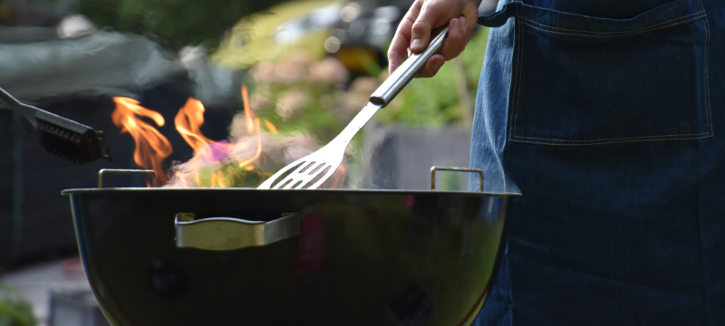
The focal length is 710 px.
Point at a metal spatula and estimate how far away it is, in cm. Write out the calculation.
Location: (343, 139)
Edge pixels: (256, 187), (447, 33)
Size in the image = sqrt((447 - 256)^2 + (187 - 33)^2) = 245 px
Physical size ≈ 33.9 cm
Distance = focal length * physical size / size in the image = 710 * 33.9 / 245 = 98.2 cm
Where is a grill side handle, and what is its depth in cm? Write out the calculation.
Location: (233, 232)
Edge pixels: (176, 234), (301, 229)
Size in the image = sqrt((301 - 176)^2 + (234 - 229)^2) = 125 px
Physical size ≈ 12.9 cm
Distance = focal length * physical size / size in the image = 710 * 12.9 / 125 = 73.3 cm
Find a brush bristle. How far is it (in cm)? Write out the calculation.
Location: (72, 142)
Edge pixels: (35, 129), (109, 155)
Size in the image = sqrt((109 - 35)^2 + (155 - 129)^2) = 78 px
Physical size ≈ 10.8 cm
Distance = focal length * physical size / size in the image = 710 * 10.8 / 78 = 98.3 cm
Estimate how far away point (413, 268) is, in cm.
79.2
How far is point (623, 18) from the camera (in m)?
1.107
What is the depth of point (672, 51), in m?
1.084
